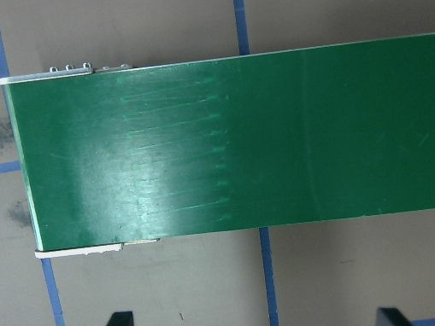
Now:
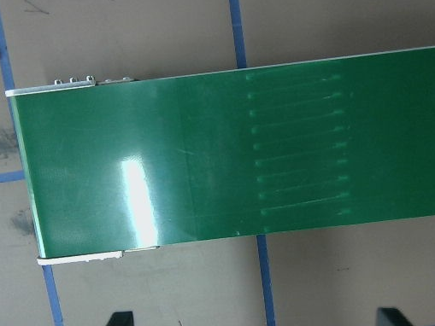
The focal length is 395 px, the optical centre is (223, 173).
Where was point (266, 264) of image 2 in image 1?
[268, 257]
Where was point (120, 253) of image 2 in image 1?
[119, 246]
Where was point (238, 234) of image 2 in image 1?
[239, 227]
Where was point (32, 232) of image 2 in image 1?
[29, 224]
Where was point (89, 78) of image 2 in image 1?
[85, 65]
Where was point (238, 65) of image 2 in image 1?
[241, 51]
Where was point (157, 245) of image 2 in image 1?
[157, 237]
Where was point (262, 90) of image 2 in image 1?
[266, 78]
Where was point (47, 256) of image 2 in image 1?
[45, 249]
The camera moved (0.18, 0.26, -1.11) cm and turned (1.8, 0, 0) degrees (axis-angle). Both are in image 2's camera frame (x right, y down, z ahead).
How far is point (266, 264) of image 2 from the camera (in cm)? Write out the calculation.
In image 1: (268, 257)
Lens distortion: small
Corrected for the turn = (268, 257) rotated by (-1.8, 0, 0) degrees = (268, 270)
Disparity in y = 270 - 264 = 6 px, too small to triangulate
Depth by eye ≈ 44.0 cm
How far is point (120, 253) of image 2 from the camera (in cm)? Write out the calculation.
In image 1: (119, 246)
Lens distortion: small
Corrected for the turn = (119, 246) rotated by (-1.8, 0, 0) degrees = (118, 259)
Disparity in y = 259 - 253 = 6 px, too small to triangulate
Depth by eye ≈ 36.6 cm
